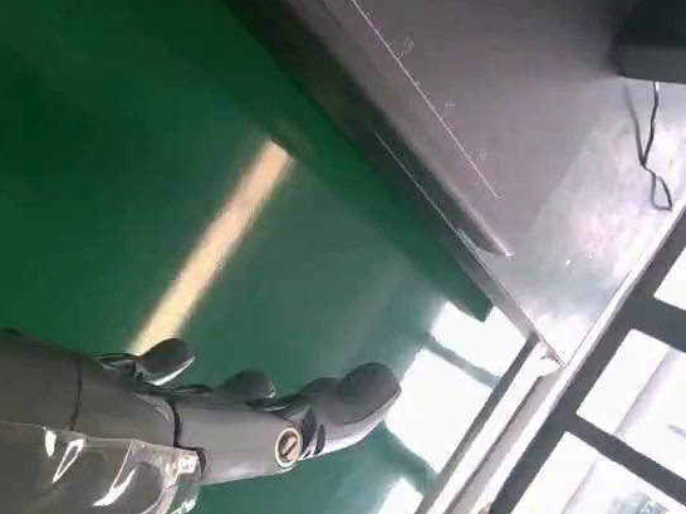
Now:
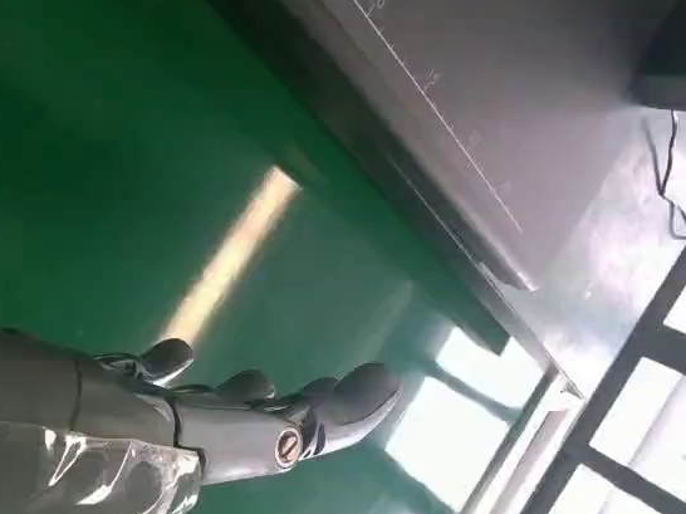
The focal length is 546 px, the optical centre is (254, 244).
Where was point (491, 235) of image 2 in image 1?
[471, 203]
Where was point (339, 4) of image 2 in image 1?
out of view
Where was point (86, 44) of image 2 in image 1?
[78, 19]
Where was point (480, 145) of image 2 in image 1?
[459, 116]
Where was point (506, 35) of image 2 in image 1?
[484, 9]
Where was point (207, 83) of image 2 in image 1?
[197, 57]
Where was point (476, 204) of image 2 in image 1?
[456, 173]
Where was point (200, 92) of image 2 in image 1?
[189, 65]
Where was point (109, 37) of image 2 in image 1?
[101, 12]
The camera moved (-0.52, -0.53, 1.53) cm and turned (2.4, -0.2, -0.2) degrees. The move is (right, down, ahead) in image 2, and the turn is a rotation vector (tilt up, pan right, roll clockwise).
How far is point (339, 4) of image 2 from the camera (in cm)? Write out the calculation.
Same point in image 1: out of view, so can't triangulate
Estimated depth ≈ 21.5 cm
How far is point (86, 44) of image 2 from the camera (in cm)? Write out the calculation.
Same point in image 1: (78, 19)
Lens distortion: small
Corrected for the turn = (78, 19) rotated by (-2.4, 0.2, 0.2) degrees = (84, 45)
Disparity in x = 84 − 86 = -2 px, too small to triangulate
Estimated depth ≈ 24.0 cm
